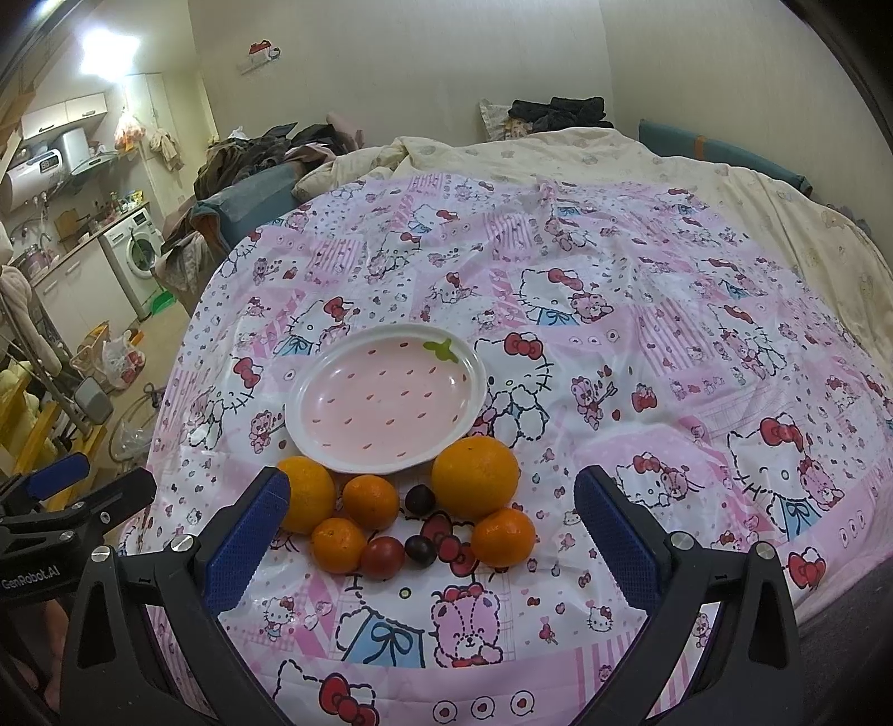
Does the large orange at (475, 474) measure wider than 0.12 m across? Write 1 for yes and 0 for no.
0
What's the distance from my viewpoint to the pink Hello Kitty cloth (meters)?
The estimated depth of the pink Hello Kitty cloth from the camera is 0.328 m.
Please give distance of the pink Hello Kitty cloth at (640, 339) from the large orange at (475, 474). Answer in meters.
The Euclidean distance from the pink Hello Kitty cloth at (640, 339) to the large orange at (475, 474) measures 0.247 m.
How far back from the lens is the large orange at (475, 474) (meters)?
The range from the camera to the large orange at (475, 474) is 0.226 m.
